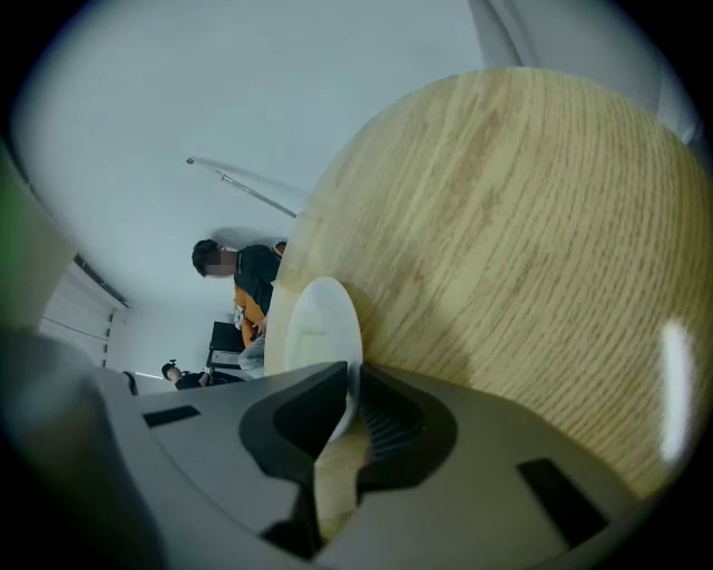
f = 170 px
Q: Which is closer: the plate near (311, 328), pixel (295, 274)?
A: the plate near (311, 328)
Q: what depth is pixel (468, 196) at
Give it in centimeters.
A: about 7.2 centimeters
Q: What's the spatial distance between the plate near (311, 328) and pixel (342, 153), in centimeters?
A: about 28.0 centimeters
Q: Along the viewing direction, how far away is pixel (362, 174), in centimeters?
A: about 17.0 centimeters
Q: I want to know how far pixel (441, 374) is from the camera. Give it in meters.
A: about 0.067 meters
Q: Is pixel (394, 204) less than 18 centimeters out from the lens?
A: yes
